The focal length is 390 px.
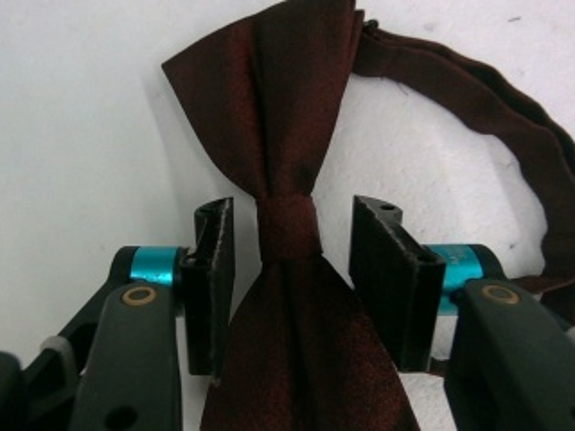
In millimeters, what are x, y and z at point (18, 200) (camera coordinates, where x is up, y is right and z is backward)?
(5, -82, -111)

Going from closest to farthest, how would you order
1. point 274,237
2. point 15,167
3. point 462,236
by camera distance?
point 274,237
point 15,167
point 462,236

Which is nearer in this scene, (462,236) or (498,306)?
(498,306)

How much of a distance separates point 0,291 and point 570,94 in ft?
0.659

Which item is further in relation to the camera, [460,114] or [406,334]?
[460,114]

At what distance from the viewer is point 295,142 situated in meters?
0.095

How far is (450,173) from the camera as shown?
0.447ft

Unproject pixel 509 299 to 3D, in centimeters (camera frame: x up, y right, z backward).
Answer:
(-1.4, 3.7, -6.9)

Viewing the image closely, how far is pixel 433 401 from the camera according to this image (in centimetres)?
12.9

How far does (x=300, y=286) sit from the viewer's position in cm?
8.6

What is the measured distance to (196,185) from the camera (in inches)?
4.80

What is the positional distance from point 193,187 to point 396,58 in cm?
7.6

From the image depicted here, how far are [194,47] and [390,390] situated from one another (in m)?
0.098

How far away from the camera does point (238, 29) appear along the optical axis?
96 millimetres

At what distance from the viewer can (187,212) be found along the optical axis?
0.397ft

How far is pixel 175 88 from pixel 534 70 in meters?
0.125

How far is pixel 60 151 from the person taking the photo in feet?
0.373
